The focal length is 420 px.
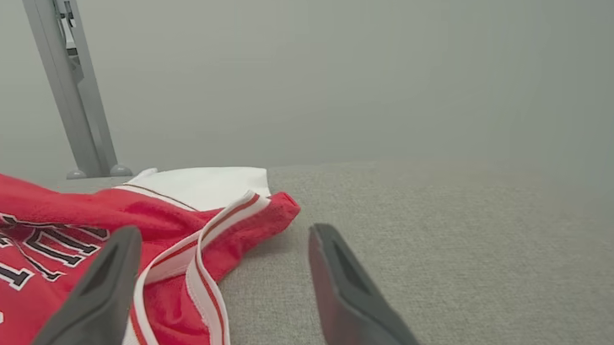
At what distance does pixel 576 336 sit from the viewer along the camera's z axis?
0.738 feet

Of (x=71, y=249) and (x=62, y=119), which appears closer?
(x=71, y=249)

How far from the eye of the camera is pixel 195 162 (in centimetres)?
67.0

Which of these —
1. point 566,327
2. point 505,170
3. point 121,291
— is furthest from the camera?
point 505,170

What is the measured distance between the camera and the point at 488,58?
0.632 meters

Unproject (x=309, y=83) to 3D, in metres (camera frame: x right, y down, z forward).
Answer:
(0.000, -0.128, 0.628)

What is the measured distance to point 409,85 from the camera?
0.643 m

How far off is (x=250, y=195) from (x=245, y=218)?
0.015 metres

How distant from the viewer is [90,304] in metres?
0.070

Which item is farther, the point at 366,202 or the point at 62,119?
the point at 62,119

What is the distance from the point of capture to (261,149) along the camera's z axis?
670 mm

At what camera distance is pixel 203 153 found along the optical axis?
0.664 m

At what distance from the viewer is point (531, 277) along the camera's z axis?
263 millimetres

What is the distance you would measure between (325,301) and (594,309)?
0.217 m

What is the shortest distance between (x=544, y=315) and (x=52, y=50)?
63.9 cm

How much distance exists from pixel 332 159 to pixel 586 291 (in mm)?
453

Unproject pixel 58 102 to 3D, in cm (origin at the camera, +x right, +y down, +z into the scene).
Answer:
(-38.3, -11.2, 59.2)

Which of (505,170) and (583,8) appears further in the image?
(583,8)

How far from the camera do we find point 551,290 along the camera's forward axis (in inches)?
10.05

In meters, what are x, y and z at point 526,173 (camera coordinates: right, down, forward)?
(0.186, 0.002, 0.405)

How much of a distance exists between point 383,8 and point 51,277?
1.723 ft

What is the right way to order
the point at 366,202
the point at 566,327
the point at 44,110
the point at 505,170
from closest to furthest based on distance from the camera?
the point at 566,327 → the point at 366,202 → the point at 505,170 → the point at 44,110

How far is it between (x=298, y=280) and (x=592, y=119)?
0.612 metres
